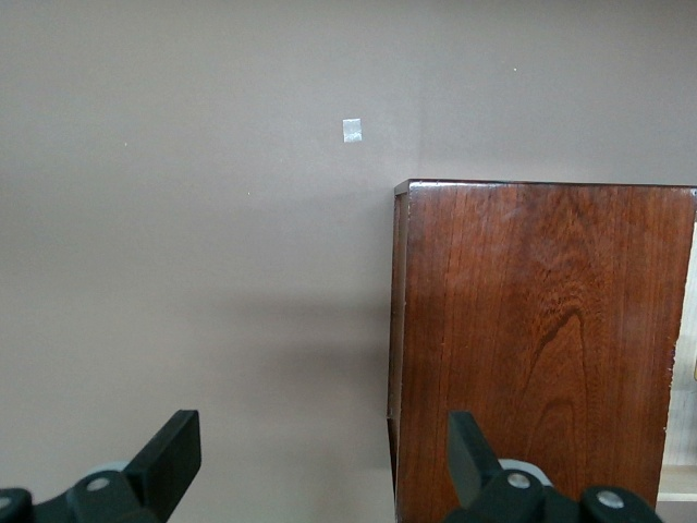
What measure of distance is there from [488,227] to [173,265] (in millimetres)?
440

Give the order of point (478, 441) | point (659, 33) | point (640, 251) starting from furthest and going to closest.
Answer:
1. point (659, 33)
2. point (640, 251)
3. point (478, 441)

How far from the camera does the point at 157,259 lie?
0.60 meters

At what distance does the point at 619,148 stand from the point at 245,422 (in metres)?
0.66

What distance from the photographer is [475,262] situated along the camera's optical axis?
38.1 centimetres

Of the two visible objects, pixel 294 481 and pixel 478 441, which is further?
pixel 294 481

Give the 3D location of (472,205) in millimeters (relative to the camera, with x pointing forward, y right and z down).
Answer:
(374, 107, -54)

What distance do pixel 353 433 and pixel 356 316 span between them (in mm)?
179

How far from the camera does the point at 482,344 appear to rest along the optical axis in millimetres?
392

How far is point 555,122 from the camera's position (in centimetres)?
56.4

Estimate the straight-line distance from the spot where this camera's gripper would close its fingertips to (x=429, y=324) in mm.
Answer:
240

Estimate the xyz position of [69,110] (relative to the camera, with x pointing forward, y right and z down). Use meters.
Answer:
(0.575, -0.389, -0.214)

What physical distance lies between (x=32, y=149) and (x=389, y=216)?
50.7cm

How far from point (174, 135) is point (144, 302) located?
0.24 meters

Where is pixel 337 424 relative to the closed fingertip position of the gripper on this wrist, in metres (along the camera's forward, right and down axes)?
(0.464, -0.012, 0.174)

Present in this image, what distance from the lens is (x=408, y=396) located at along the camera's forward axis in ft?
1.31

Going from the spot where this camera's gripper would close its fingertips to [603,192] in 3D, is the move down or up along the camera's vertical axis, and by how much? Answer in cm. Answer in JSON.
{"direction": "up", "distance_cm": 12.8}

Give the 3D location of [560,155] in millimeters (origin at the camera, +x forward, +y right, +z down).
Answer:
(569, 283, -151)

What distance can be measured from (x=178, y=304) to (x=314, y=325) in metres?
0.20

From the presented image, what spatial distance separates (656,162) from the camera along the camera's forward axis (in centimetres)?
56.8

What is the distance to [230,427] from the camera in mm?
634

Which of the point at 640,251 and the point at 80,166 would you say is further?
the point at 80,166

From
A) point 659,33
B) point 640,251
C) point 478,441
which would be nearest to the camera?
point 478,441

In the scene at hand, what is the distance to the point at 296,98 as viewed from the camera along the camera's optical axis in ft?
1.86

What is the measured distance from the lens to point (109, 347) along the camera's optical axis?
2.039ft

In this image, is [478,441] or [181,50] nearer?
[478,441]

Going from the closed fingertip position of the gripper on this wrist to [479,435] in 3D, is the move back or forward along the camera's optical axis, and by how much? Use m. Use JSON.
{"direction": "back", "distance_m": 0.037}
